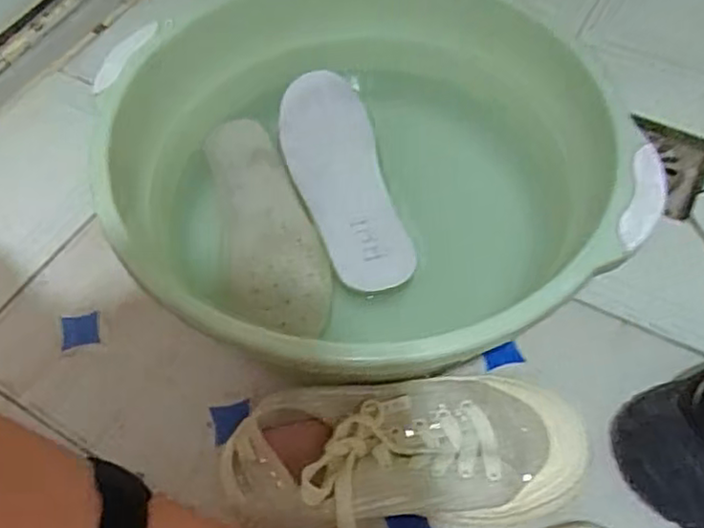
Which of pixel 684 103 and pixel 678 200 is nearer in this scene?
pixel 678 200

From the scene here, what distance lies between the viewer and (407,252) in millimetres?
495

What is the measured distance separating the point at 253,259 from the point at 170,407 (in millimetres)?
133

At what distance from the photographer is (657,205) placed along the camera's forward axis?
419 millimetres

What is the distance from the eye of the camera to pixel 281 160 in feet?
1.819

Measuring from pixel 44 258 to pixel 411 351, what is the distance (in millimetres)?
380

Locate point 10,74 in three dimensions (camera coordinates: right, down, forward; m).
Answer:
(-0.355, -0.197, 0.670)

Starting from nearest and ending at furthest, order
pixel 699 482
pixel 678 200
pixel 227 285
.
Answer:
1. pixel 699 482
2. pixel 227 285
3. pixel 678 200

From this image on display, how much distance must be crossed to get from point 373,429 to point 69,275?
30.9 centimetres

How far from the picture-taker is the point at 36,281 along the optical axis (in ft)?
1.853

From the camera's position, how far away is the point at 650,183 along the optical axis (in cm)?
42.7

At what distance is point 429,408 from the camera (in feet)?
1.495

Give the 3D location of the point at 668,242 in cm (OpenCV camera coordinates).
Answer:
(26.9, -1.9, 58.3)

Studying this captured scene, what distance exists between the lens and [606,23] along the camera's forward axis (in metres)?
0.728

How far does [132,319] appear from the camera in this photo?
0.534 meters

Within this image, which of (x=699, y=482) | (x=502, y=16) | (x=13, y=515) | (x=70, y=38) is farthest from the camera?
(x=70, y=38)

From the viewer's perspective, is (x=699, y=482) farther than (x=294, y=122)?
No

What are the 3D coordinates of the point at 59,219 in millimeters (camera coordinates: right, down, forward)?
(-278, -42, 619)

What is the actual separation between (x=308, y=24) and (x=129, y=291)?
0.903ft

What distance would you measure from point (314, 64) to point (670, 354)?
1.247 ft

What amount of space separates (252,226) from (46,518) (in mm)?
294

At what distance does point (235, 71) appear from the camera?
0.583 m

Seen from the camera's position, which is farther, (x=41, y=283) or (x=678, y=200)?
(x=678, y=200)
